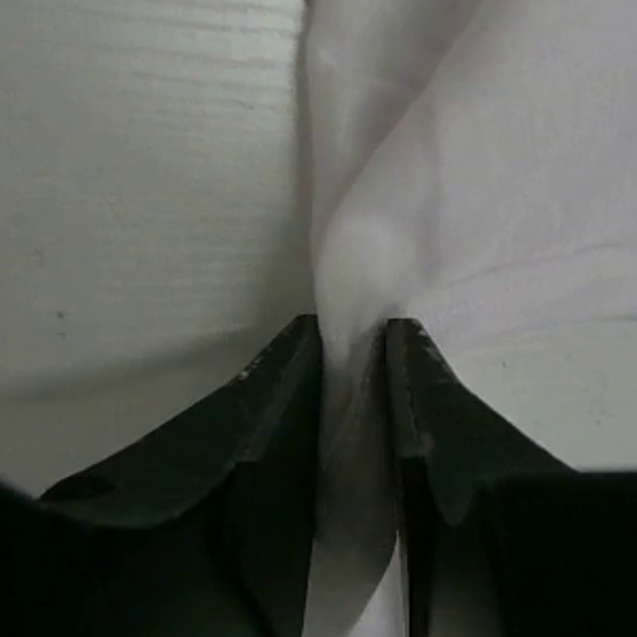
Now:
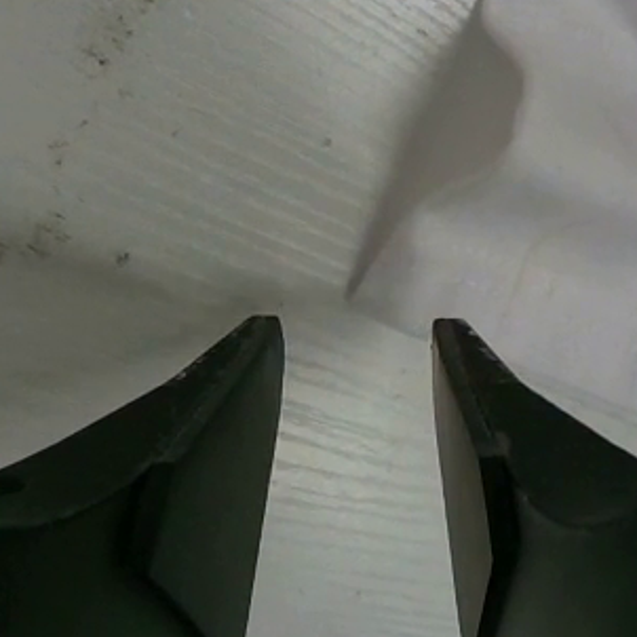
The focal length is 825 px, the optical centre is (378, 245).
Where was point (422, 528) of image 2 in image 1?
out of view
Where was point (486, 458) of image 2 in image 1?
on the gripper
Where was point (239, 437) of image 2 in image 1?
on the gripper
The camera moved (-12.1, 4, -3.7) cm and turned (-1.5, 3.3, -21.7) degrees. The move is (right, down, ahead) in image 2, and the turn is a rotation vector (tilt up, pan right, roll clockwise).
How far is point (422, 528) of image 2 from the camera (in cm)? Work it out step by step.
In image 1: out of view, so can't triangulate
Depth ~ 18.7 cm
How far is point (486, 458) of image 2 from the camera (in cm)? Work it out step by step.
In image 1: it moves with the camera, so can't triangulate
Depth ~ 8.3 cm
